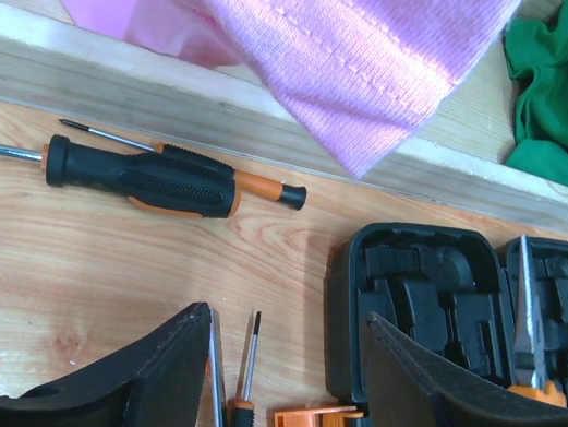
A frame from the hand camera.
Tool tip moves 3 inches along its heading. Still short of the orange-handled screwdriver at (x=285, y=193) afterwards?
yes
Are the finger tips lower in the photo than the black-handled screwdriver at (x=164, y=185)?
Yes.
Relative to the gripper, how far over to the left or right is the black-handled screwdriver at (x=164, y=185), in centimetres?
6.2 centimetres left, more or less.
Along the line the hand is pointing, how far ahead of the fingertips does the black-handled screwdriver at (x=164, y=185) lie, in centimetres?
The black-handled screwdriver at (x=164, y=185) is 8.3 centimetres ahead.
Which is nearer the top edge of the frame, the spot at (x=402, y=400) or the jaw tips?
The jaw tips are nearer the top of the frame than the spot at (x=402, y=400).
